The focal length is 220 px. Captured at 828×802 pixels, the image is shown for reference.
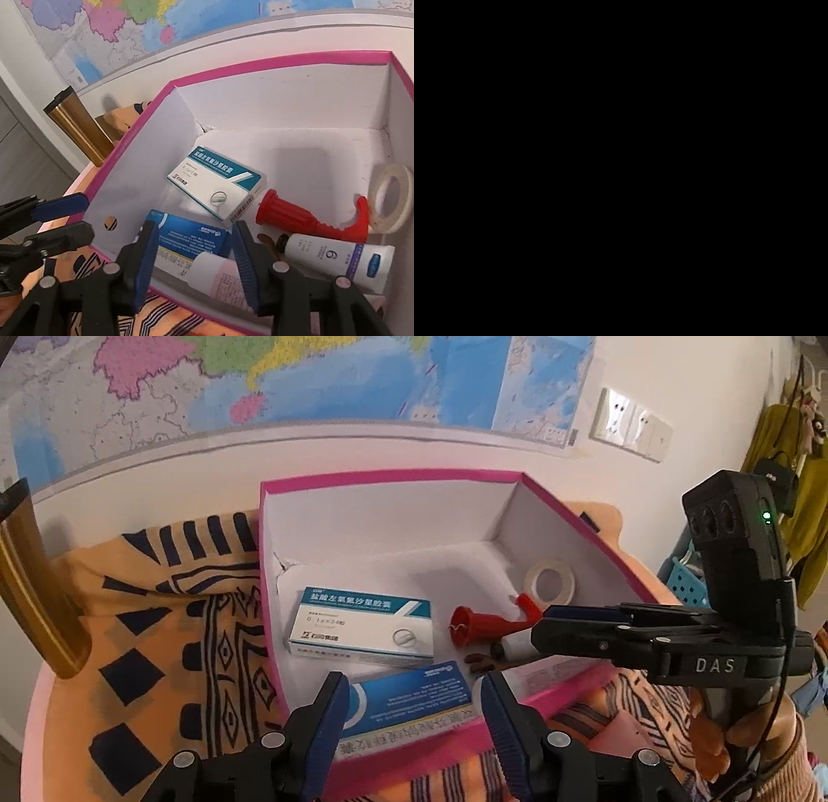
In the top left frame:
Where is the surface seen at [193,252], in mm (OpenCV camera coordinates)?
(-12, 79, 195)

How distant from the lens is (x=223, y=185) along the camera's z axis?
9.48 inches

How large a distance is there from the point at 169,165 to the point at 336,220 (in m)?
0.23

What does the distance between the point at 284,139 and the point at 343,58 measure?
0.433ft

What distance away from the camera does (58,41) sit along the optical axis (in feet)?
1.38

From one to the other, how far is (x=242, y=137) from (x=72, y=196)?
23.2cm

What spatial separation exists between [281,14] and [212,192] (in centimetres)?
22.9

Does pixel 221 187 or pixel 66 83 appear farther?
pixel 66 83

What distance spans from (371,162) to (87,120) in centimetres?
50.8

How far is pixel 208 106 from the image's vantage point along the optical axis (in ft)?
1.02

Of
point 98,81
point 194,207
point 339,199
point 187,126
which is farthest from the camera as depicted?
point 98,81

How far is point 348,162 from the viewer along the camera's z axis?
206 millimetres

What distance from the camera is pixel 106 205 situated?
0.731ft

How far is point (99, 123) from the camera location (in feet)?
1.89

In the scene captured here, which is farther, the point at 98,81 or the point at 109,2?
the point at 98,81

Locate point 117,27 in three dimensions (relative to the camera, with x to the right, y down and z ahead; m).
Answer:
(-0.164, -0.265, 0.325)

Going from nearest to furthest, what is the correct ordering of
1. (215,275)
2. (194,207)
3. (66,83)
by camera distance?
1. (215,275)
2. (194,207)
3. (66,83)

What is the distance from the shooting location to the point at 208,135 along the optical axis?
1.131ft

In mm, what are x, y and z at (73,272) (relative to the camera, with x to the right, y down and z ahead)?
(-209, 165, 272)

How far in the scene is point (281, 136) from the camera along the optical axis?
27.8 centimetres

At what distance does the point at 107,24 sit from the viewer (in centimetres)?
32.4

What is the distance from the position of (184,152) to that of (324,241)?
0.24m
